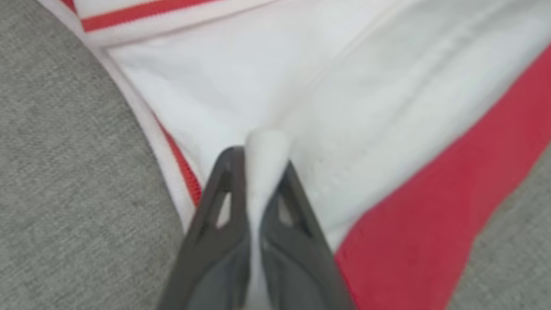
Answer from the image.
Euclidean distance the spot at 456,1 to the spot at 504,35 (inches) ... 0.7
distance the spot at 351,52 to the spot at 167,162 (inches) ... 2.1
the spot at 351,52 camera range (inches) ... 4.5
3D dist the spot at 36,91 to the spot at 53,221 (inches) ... 1.4
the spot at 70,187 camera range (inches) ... 5.1
